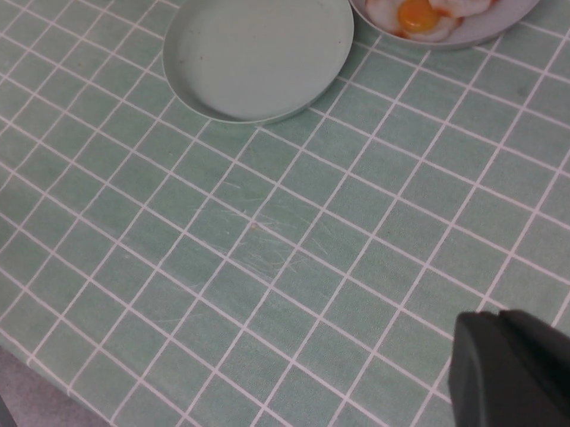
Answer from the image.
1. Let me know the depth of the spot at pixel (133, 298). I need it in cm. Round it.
Approximately 46 cm.
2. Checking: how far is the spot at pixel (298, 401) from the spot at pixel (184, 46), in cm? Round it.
Approximately 36 cm.
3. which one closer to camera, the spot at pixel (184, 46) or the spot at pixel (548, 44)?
The spot at pixel (548, 44).
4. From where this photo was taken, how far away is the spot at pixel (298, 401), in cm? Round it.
Approximately 40 cm.
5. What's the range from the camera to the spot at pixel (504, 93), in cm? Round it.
Approximately 47 cm.
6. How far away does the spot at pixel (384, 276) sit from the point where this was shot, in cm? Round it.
Approximately 43 cm.
